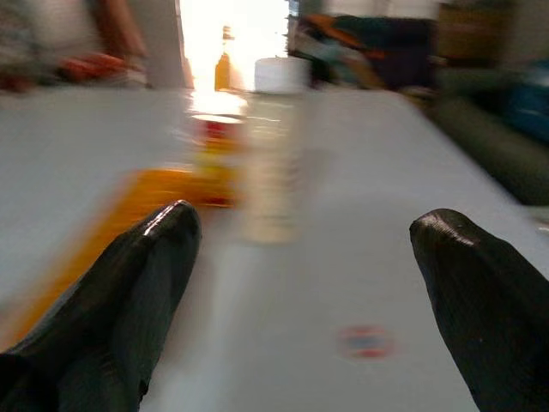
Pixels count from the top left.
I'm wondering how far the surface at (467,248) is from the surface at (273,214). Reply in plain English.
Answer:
roughly 8.0 inches
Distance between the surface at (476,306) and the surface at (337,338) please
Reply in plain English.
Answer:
Somewhere around 5.8 inches.
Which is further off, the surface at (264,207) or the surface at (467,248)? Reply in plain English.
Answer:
The more distant is the surface at (264,207).
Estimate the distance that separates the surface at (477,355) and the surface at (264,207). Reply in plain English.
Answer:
8.2 inches
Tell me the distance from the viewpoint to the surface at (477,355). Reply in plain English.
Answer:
About 2.8 inches from the camera.
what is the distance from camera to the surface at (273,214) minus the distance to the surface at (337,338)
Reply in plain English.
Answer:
The surface at (273,214) sits 2.7 inches further back.
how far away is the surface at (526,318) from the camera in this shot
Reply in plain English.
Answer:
Around 2.4 inches.
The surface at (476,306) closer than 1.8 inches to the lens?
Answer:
No
